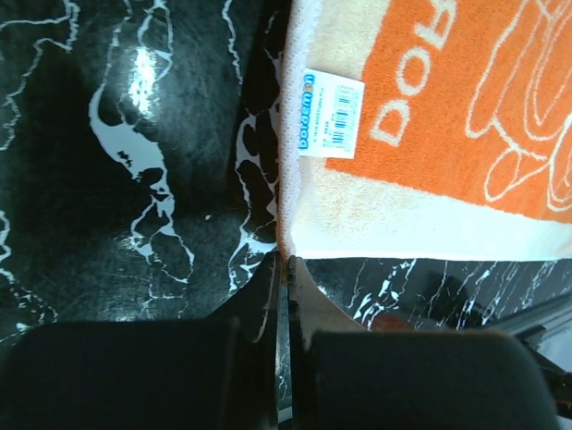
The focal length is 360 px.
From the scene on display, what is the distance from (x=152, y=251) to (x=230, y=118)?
0.213 feet

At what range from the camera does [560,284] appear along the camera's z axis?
53.9 centimetres

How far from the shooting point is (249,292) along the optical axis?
0.10 metres

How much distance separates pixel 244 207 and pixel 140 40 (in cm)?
7.9

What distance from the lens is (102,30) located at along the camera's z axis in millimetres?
111

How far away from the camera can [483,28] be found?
19.6 cm

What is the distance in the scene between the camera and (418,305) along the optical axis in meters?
0.31

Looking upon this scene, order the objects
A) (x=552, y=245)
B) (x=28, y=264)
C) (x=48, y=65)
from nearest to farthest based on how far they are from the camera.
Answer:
(x=48, y=65)
(x=28, y=264)
(x=552, y=245)

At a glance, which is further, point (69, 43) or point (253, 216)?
point (253, 216)

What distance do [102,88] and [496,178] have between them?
27.2 centimetres

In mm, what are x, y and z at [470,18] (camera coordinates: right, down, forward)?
(98, -105, 188)

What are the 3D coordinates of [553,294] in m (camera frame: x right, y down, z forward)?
(0.409, 0.122, 0.540)

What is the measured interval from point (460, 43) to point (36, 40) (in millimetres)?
193

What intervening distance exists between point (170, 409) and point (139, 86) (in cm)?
11.9

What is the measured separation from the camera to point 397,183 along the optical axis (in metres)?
0.21

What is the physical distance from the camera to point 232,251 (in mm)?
176

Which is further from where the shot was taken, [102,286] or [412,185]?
[412,185]

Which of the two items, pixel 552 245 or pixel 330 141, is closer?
pixel 330 141

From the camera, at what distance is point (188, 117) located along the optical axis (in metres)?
0.14

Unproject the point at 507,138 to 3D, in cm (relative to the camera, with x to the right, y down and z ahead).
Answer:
(16.1, -5.6, 25.7)

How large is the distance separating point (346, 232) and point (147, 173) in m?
0.11

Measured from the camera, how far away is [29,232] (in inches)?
4.91

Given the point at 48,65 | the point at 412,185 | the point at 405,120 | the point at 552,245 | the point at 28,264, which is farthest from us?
the point at 552,245
